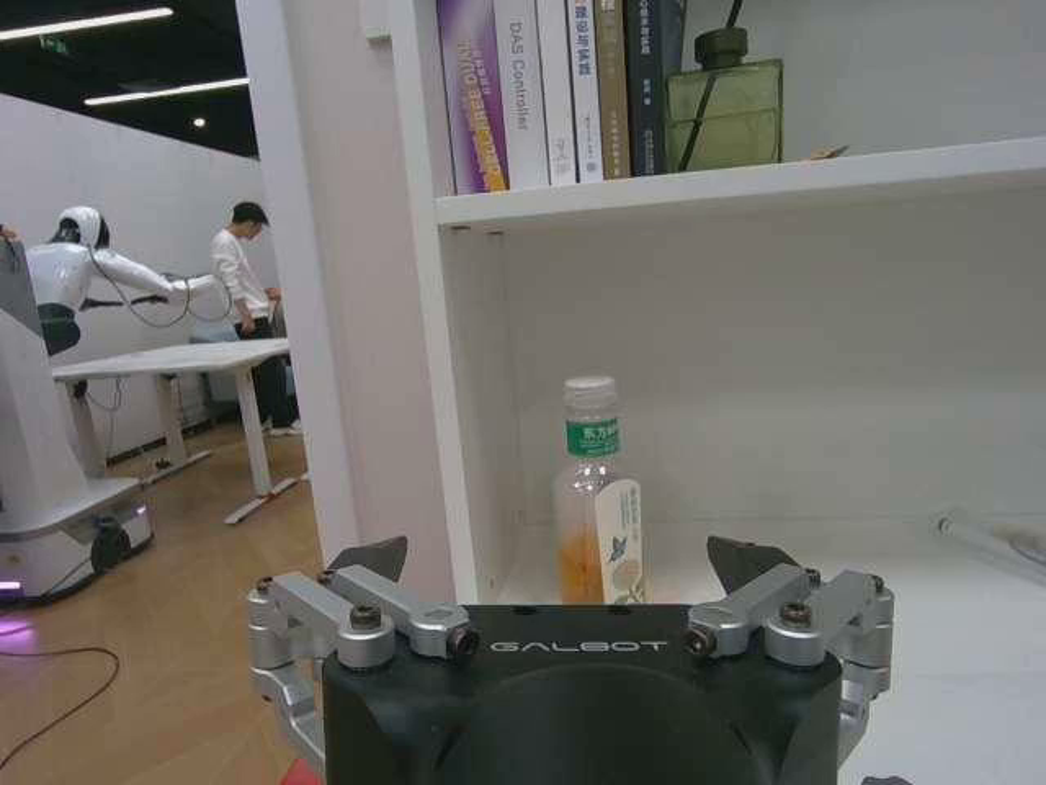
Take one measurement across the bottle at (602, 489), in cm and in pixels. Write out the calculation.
Actual span ≈ 6.5 cm
Edge pixels: (554, 492), (638, 488)
Apparent span = √((638 − 554)² + (492 − 488)²) = 84 px
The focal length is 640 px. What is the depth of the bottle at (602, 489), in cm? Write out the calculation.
Distance from the camera = focal length × actual span ÷ apparent span = 640 × 6.5 ÷ 84 = 49.5 cm
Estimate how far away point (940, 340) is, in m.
0.632
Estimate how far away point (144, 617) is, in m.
2.143
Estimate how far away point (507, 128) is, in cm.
48.4
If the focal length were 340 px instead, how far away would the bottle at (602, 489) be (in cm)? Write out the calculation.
Distance from the camera = focal length × actual span ÷ apparent span = 340 × 6.5 ÷ 84 = 26.3 cm
